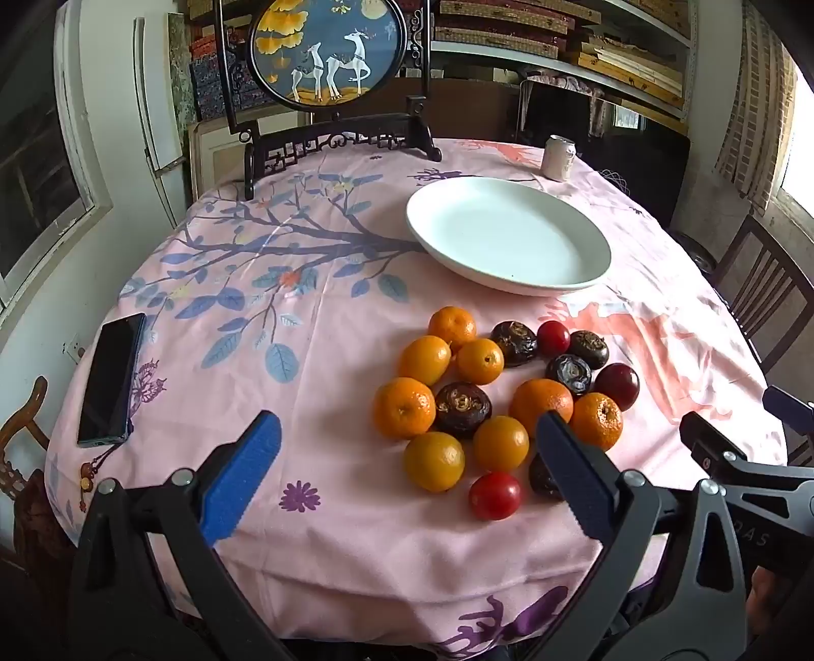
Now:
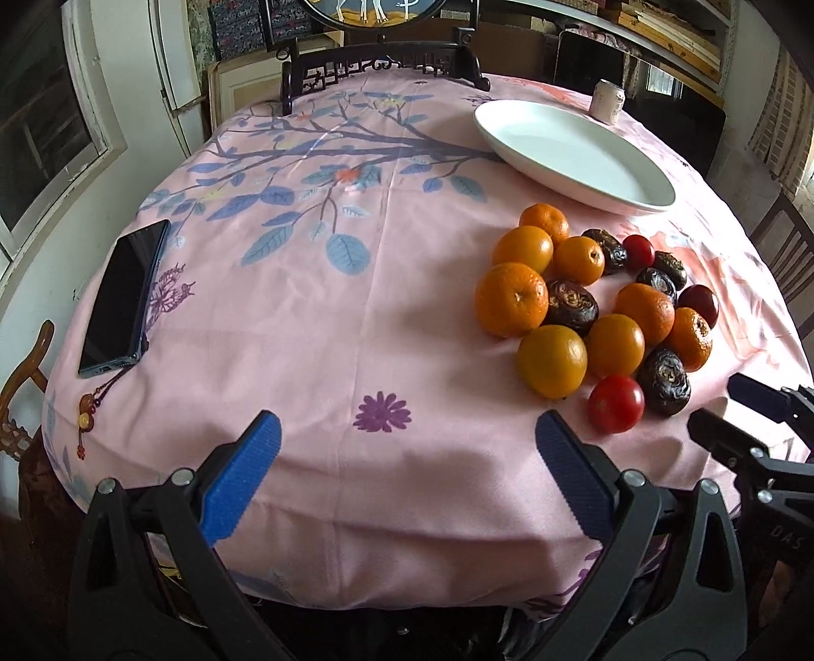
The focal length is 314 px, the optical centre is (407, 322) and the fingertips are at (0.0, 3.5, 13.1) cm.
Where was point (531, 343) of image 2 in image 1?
[409, 451]
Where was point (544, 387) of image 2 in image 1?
[424, 484]
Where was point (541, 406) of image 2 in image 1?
[425, 497]
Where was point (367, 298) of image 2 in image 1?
[294, 404]
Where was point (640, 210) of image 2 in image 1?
[564, 290]
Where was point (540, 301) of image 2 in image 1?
[423, 412]
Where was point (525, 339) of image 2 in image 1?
[410, 444]
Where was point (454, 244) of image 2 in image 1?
[370, 350]
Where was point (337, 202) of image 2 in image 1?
[277, 310]
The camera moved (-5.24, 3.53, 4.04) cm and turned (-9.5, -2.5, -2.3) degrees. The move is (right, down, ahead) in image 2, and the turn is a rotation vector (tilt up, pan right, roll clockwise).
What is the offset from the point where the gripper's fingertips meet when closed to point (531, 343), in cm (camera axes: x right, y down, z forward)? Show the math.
Same point in image 1: (409, 451)
Lens distortion: small
With the camera's turn undone = (409, 451) rotated by (9.5, 2.5, 2.3) degrees = (418, 394)
Parallax in x = 418 - 531 = -113 px
Pixels from centre = 418 - 407 = 11 px
Depth = (focal length * move right - pixels from centre * move ahead) / parallax = (314 * (-5.24) - 11 * 4.04) / (-113) = (-1645.36 - 44.44) / (-113) = -1689.8 / (-113) = 15.0 cm
Right of the camera ≈ 6.3 cm
Down from the camera ≈ 1.1 cm
Offset = (right, down, depth) - fingertips = (6.3, 1.1, 15.0) - (0.0, 3.5, 13.1) = (6.3, -2.4, 1.9) cm
Between the fingers? no
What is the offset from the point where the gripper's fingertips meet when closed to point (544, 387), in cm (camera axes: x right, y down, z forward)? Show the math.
Same point in image 1: (424, 484)
Lens distortion: too large to triangulate
Estimated depth ≈ 13.7 cm
Right of the camera ≈ 6.5 cm
Down from the camera ≈ 3.1 cm
Offset = (right, down, depth) - fingertips = (6.5, 3.1, 13.7) - (0.0, 3.5, 13.1) = (6.5, -0.4, 0.6) cm
Between the fingers? no
